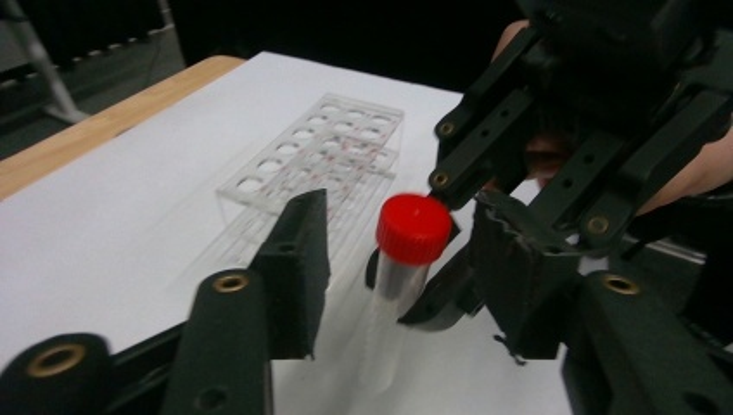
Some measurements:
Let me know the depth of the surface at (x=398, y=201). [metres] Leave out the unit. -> 0.111
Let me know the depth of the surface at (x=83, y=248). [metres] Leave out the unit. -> 0.296
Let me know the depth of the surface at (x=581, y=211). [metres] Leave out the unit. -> 0.119
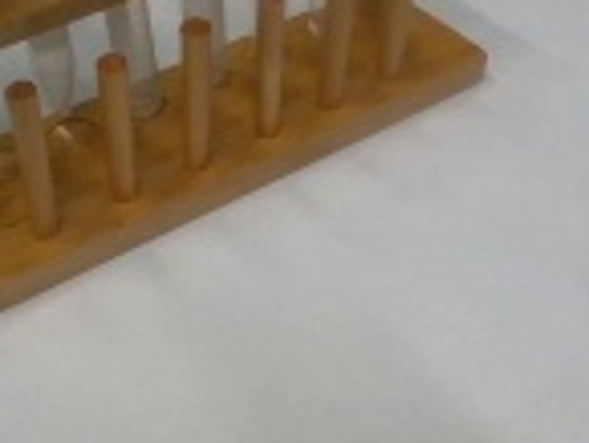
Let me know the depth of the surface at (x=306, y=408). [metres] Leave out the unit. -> 0.267
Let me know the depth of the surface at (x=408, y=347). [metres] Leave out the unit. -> 0.285
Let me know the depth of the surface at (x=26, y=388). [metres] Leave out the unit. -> 0.265
